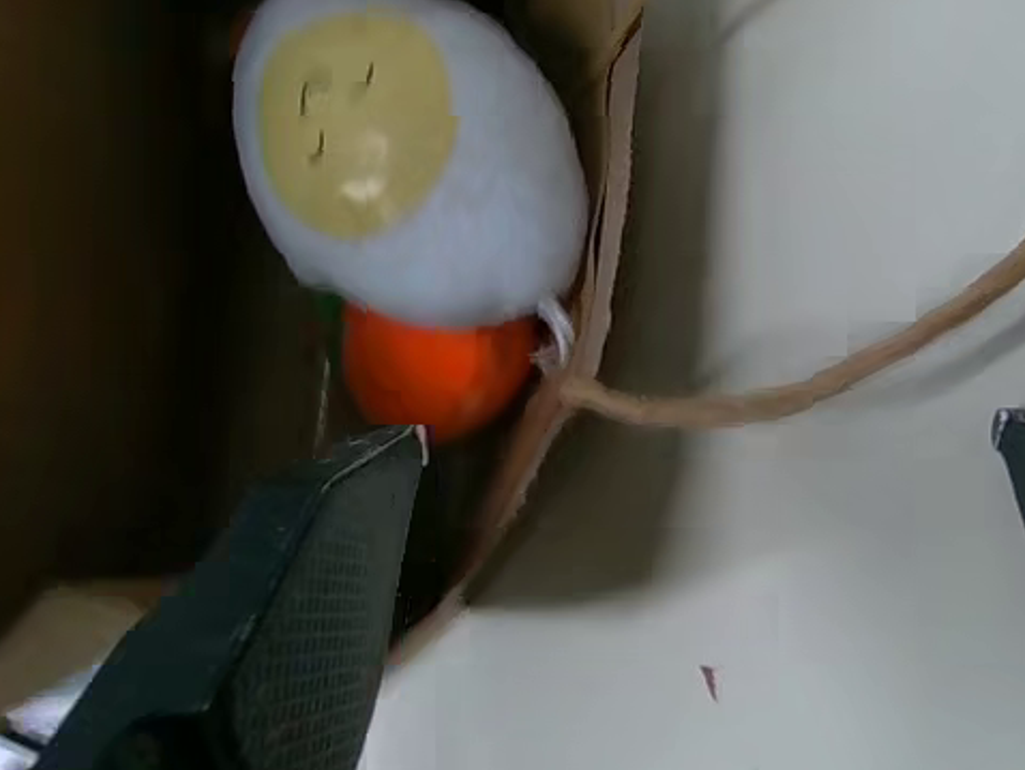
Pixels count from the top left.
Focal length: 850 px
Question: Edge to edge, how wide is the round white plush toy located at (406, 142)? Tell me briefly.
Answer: Just about 0.065m.

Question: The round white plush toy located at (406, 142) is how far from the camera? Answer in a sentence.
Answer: I'd estimate 0.132m.

